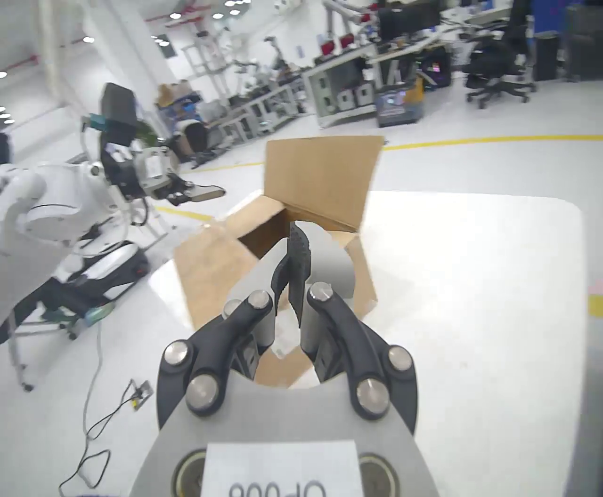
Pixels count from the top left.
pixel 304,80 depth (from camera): 337 cm
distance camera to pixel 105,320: 182 cm
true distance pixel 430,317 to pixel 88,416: 176 cm
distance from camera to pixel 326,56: 323 cm
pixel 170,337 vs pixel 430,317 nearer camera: Pixel 430,317
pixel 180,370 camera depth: 7 cm
